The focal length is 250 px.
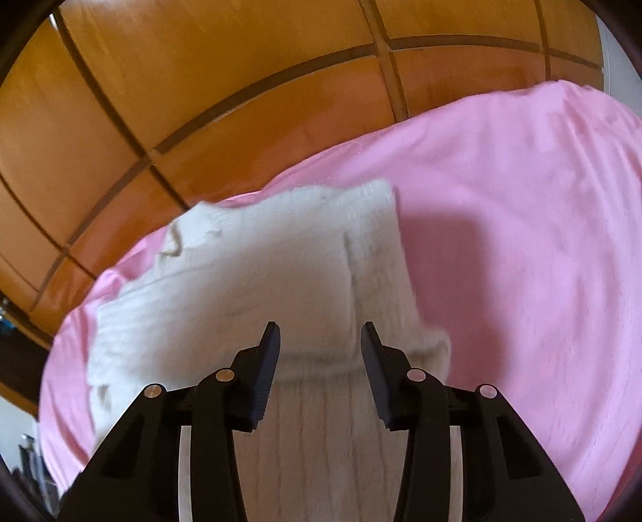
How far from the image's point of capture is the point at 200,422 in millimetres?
53

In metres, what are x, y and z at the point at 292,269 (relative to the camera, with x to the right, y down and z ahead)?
(-0.020, 0.003, 0.194)

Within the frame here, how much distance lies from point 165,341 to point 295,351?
0.455ft

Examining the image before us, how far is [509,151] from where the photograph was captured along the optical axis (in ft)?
0.652

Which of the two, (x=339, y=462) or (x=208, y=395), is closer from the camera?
(x=208, y=395)

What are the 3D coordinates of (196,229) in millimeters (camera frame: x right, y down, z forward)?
(-158, -47, 290)

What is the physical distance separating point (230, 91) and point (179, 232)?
0.206m

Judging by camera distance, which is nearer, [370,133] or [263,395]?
[263,395]

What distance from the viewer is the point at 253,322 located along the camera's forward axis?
17.9cm

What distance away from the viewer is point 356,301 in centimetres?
16.3

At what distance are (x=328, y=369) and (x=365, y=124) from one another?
1.074ft

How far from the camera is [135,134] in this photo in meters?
0.257

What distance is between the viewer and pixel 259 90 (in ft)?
0.848

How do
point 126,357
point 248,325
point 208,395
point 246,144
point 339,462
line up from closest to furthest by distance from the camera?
1. point 208,395
2. point 339,462
3. point 248,325
4. point 126,357
5. point 246,144

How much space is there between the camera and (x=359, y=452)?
117 mm

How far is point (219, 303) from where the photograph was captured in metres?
0.200

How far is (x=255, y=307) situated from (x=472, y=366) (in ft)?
0.539
